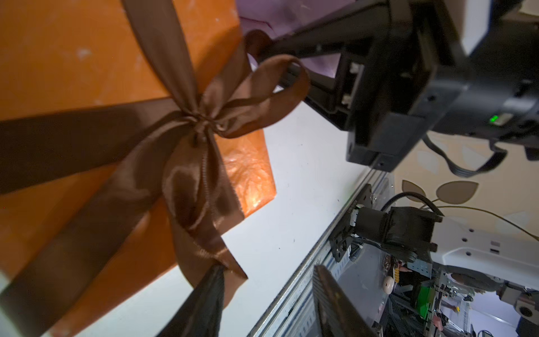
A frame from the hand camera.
Gripper needs to face the brown ribbon bow seen at (201, 122). What's the shift across and up/down? Tell me briefly.
Just 3.5 centimetres to the left and 6.4 centimetres up.

tcp to the brown ribbon bow seen at (201, 122) along the approach axis, how far
Tell me briefly.
The brown ribbon bow seen at (201, 122): 3.5 centimetres.

